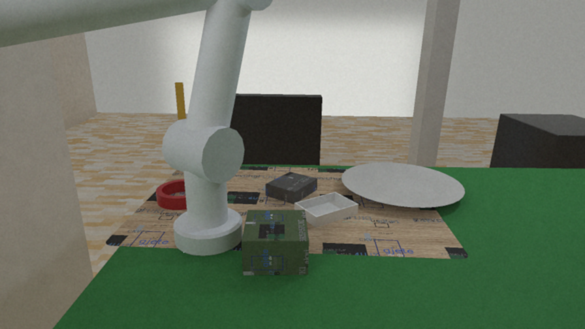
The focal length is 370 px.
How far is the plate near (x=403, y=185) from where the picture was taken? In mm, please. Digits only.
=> 811
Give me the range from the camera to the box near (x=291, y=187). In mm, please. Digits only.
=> 728
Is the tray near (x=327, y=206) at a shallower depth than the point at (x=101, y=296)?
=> nope
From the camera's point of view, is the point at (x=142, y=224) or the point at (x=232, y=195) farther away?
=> point at (x=232, y=195)
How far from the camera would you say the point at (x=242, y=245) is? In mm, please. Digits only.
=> 489
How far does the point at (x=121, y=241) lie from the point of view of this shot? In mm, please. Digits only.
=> 583
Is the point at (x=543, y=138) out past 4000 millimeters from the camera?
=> nope
